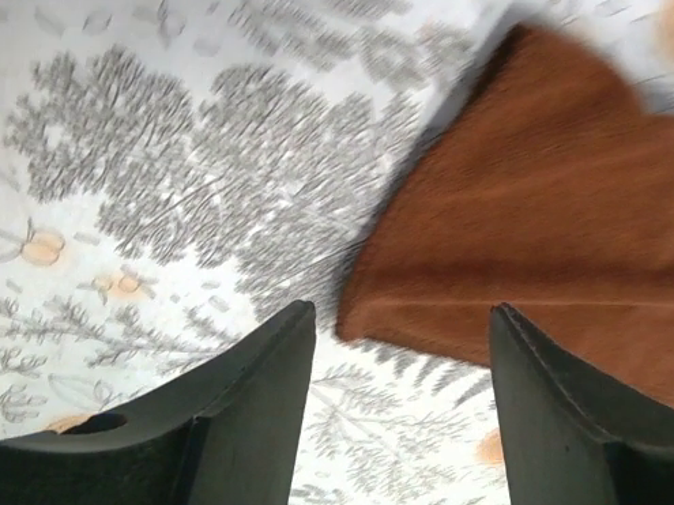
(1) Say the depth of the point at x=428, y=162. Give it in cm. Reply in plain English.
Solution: The point at x=428, y=162 lies at roughly 20.6 centimeters from the camera.
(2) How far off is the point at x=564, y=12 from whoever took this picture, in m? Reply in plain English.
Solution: Measured from the camera, the point at x=564, y=12 is 0.184 meters away.
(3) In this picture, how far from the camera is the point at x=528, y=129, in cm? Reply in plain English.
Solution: In camera coordinates, the point at x=528, y=129 has a depth of 20.6 centimeters.
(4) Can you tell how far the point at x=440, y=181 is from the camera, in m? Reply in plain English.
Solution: In camera coordinates, the point at x=440, y=181 has a depth of 0.211 meters.
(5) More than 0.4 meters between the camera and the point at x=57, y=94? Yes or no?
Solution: no
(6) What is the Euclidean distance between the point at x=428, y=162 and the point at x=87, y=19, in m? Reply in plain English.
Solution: A straight line from the point at x=428, y=162 to the point at x=87, y=19 would be 0.113 meters long.
